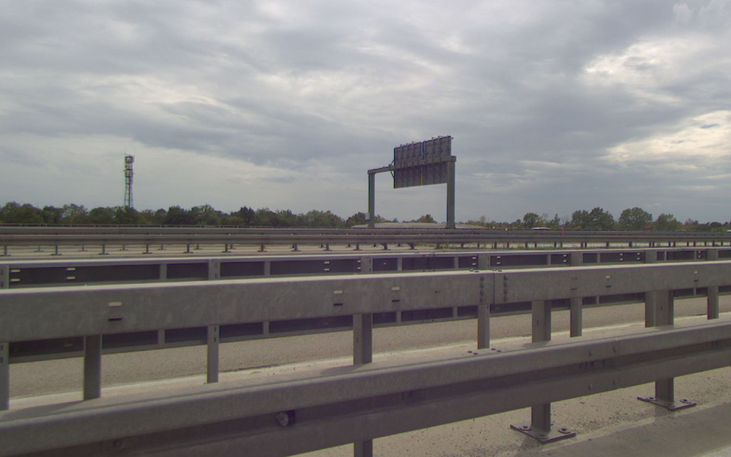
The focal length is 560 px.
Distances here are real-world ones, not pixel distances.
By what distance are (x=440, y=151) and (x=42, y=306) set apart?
44.5 metres

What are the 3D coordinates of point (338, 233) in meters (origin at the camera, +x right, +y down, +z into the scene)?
(-1.07, 0.18, 22.54)

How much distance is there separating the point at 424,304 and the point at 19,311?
7687 millimetres

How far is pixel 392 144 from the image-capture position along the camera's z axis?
5845 cm

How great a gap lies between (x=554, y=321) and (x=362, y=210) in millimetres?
53986

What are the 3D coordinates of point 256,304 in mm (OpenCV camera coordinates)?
(-1746, 1170, 9186)

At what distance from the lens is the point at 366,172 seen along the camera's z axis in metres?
62.1

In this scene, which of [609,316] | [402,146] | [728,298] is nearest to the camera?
[609,316]

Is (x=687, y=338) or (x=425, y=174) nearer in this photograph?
(x=687, y=338)

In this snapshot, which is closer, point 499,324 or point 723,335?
point 723,335

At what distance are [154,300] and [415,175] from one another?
46.1 m

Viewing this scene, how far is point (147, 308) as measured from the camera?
28.7 ft

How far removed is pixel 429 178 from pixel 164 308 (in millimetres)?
45121

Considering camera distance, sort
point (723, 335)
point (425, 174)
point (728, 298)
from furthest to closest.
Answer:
point (425, 174)
point (728, 298)
point (723, 335)

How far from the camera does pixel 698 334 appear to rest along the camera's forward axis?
388 centimetres

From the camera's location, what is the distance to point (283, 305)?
9.31 meters

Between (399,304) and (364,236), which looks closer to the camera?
(399,304)

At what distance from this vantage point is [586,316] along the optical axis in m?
8.66

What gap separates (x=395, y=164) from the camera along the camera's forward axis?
189 feet

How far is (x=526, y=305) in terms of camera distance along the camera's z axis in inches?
146

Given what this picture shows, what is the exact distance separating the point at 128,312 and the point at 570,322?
243 inches

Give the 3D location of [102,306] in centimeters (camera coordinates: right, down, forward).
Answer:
(-412, 117, 909)

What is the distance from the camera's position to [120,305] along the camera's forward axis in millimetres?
9028
